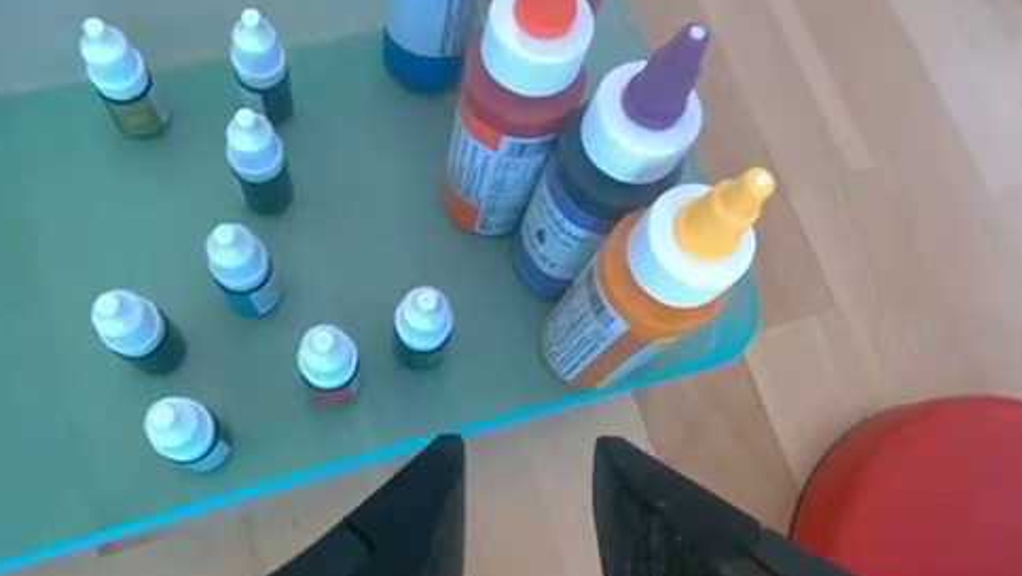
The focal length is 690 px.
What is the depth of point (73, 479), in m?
0.221
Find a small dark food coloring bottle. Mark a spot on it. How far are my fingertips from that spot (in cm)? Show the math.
Where the fingertips would meet: pixel (524, 478), depth: about 10.9 cm
Small dark food coloring bottle: pixel (134, 329), depth: about 19.6 cm
Forward = object depth - fingertip depth = 19.6 - 10.9 = 8.7 cm
Right of the fingertips: about -10.4 cm
Down from the fingertips: about -2.8 cm
Straight-line distance = sqrt(forward^2 + right^2 + down^2) = sqrt(8.7^2 + (-10.4)^2 + (-2.8)^2) = 13.8 cm
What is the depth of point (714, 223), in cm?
15.0
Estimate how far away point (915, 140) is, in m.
0.297
